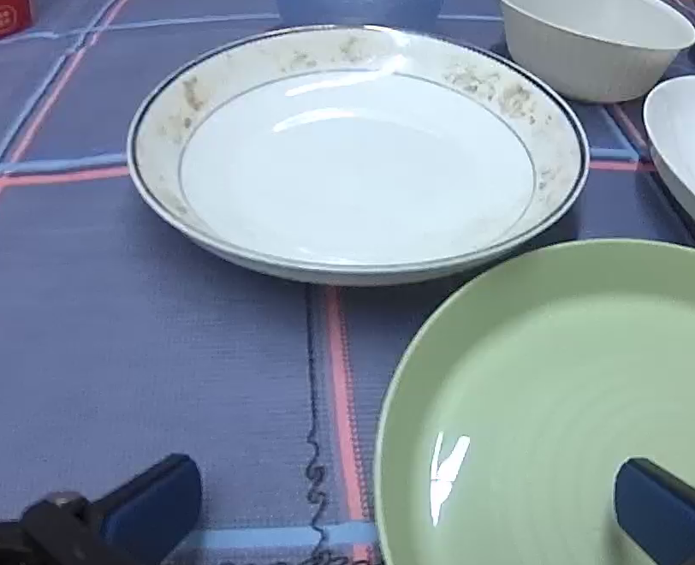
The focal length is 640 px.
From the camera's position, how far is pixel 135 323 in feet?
0.65

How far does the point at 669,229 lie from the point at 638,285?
0.06 meters

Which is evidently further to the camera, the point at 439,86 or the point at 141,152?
the point at 439,86

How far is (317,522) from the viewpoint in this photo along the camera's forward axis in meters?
0.15

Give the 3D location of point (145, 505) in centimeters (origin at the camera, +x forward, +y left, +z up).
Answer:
(11.6, 4.1, -4.3)

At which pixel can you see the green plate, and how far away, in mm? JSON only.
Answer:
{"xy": [644, 424], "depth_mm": 171}

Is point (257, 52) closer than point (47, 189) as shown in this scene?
No

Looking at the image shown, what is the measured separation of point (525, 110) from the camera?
0.26m

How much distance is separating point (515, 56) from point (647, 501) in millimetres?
262

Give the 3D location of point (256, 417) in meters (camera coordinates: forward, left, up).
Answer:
(0.175, 0.026, -0.038)

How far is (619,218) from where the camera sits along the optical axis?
0.24 metres

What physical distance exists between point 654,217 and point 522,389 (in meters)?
0.12

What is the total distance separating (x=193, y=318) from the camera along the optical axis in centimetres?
20.1

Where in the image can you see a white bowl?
[596, 34]

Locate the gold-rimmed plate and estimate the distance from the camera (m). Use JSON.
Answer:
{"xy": [357, 158], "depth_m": 0.261}

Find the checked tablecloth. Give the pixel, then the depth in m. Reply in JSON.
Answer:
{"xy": [10, 295], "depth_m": 0.207}

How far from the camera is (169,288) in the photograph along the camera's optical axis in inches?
8.25

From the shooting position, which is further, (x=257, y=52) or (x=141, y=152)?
(x=257, y=52)

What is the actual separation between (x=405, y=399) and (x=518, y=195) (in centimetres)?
10.8

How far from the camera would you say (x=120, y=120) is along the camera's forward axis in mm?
288

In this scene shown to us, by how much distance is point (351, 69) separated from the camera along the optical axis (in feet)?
0.97
